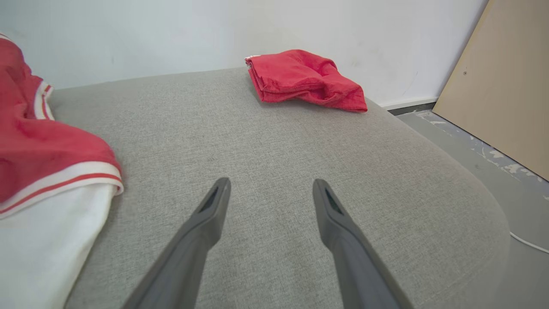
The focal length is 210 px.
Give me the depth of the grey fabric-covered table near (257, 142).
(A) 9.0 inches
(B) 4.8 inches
(A) 9.0 inches
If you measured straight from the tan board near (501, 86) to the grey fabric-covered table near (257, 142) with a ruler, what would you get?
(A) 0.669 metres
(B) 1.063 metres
(B) 1.063 metres
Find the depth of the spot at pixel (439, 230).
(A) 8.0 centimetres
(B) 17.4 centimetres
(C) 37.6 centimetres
(B) 17.4 centimetres
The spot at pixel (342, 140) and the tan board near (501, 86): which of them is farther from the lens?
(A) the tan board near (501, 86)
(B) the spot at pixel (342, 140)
(A) the tan board near (501, 86)
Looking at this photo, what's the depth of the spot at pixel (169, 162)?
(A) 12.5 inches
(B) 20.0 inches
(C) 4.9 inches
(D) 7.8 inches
(D) 7.8 inches
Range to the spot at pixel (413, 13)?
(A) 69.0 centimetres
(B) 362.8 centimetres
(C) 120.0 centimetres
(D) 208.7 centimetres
(A) 69.0 centimetres
